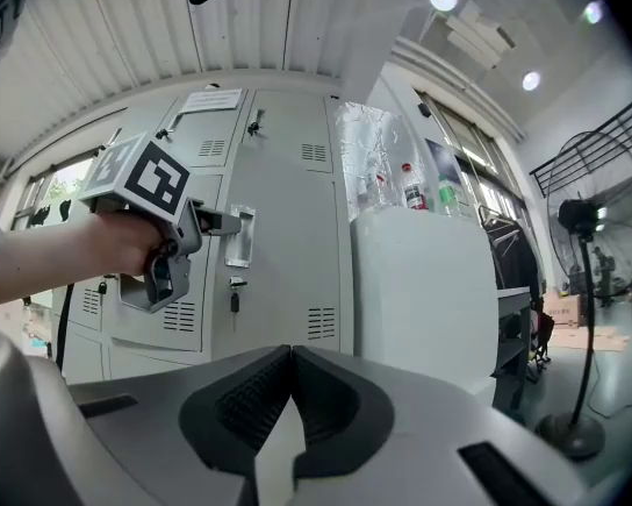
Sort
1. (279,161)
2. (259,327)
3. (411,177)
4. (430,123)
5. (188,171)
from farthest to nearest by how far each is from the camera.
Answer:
(430,123) → (411,177) → (279,161) → (259,327) → (188,171)

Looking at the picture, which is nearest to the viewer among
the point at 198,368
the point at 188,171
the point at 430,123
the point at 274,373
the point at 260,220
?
the point at 198,368

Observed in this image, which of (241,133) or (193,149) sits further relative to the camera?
(241,133)

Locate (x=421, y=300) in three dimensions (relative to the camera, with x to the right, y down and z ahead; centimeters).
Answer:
(23.7, 10.4, 36.0)

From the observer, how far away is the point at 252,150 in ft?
1.381

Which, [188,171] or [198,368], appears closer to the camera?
[198,368]

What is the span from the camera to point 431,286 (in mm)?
375

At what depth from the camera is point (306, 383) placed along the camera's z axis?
86mm

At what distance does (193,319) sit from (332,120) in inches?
27.69

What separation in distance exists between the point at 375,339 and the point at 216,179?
1.687ft

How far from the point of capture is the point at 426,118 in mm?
1582

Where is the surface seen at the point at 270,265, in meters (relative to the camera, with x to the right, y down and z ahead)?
(-0.095, 0.027, 0.354)

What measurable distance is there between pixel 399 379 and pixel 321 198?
16.11 inches

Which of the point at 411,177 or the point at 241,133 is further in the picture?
the point at 411,177

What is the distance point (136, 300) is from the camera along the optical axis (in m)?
0.127

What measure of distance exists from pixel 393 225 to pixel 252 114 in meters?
0.539

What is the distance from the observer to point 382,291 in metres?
0.346

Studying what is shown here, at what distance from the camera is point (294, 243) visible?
37.9 centimetres

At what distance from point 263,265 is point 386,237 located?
0.271 m

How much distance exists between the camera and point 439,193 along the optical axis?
24.37 inches

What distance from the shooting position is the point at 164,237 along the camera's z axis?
0.458 ft

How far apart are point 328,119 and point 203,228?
1.870 feet

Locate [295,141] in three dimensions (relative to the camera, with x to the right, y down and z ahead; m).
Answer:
(-0.053, -0.325, 0.461)
